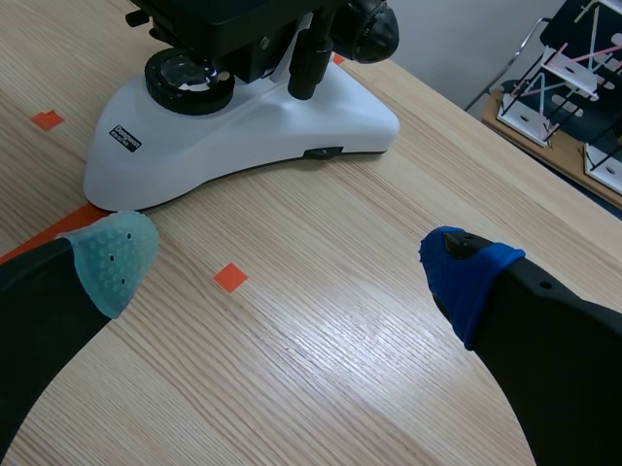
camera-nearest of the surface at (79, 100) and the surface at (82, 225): The surface at (82, 225).
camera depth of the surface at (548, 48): 999 mm.
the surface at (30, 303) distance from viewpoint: 79 mm.
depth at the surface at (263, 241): 329 mm.
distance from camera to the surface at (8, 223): 273 mm.
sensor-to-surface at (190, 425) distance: 243 mm.
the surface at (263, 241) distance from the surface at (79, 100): 217 mm.
